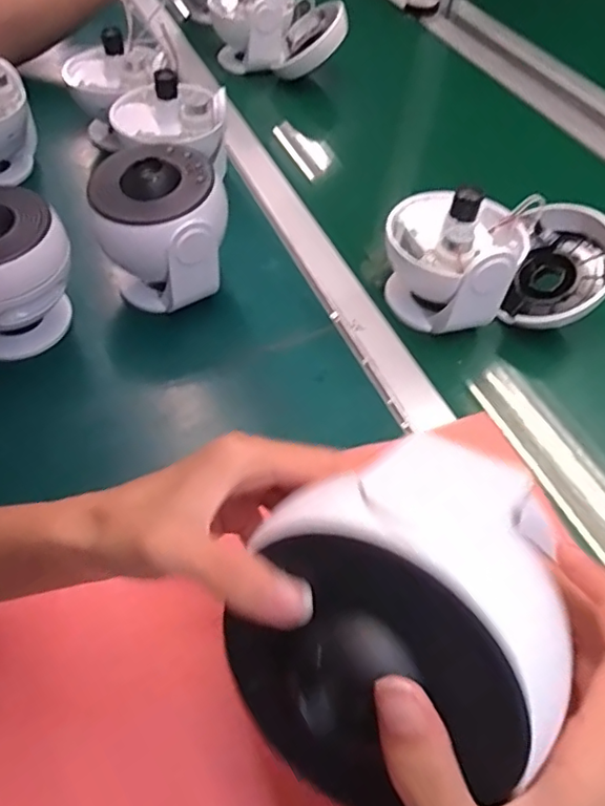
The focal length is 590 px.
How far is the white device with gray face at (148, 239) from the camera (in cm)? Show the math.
Endpoints: (157, 144), (157, 314)
Actual size ≈ 15.1 cm
Size in pixels = 314 − 144 = 170 px
Distance from the camera = focal length × actual size / size in pixels = 590 × 15.1 / 170 = 52.4 cm
